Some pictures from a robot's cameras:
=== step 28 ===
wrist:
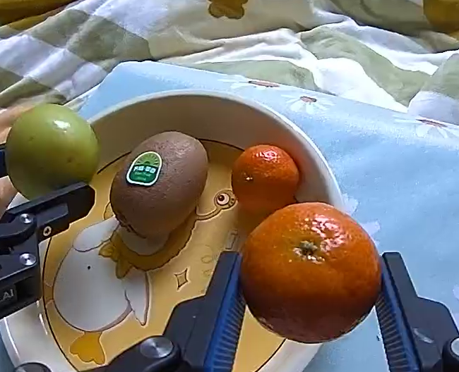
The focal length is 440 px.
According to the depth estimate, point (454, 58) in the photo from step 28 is 415 millimetres from the camera.
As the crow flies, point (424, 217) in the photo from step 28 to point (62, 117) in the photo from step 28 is 200 millimetres.
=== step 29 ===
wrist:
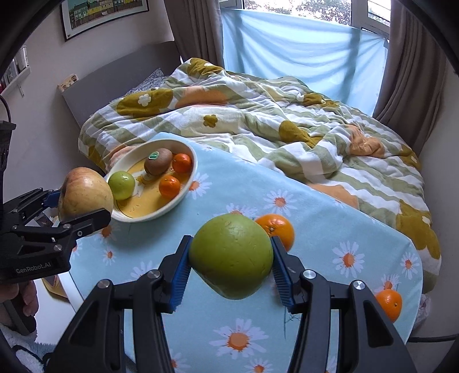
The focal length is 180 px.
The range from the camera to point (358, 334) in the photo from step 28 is 199 millimetres.
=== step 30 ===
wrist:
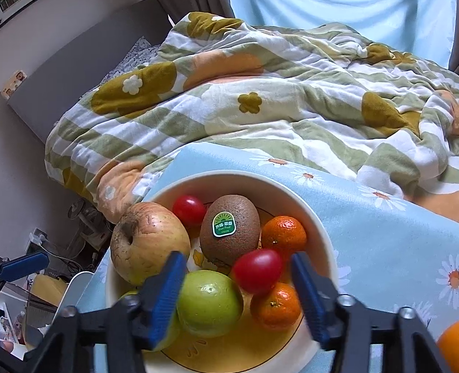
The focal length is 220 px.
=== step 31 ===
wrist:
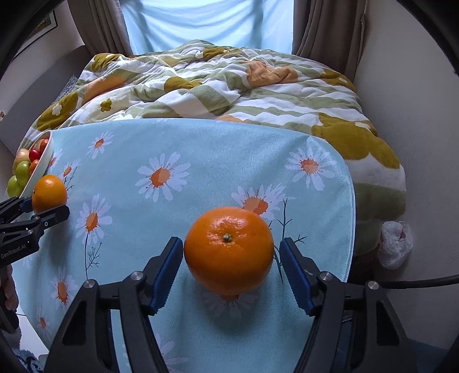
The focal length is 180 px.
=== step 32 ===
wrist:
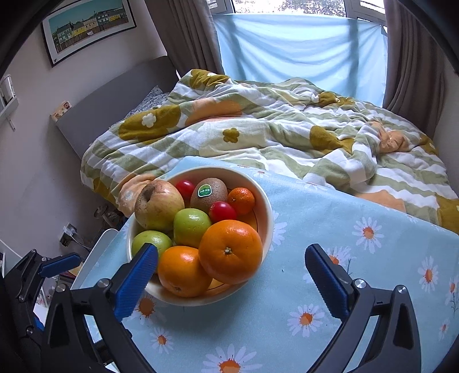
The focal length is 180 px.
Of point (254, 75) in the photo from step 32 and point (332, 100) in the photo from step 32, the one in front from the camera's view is point (332, 100) in the photo from step 32.
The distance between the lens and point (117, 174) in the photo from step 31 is 175 millimetres.
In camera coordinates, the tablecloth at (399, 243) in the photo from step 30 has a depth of 156 millimetres.
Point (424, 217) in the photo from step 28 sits 222 millimetres from the camera.
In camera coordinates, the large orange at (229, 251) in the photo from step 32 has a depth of 136 millimetres.
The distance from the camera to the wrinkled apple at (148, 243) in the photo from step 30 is 148 millimetres.
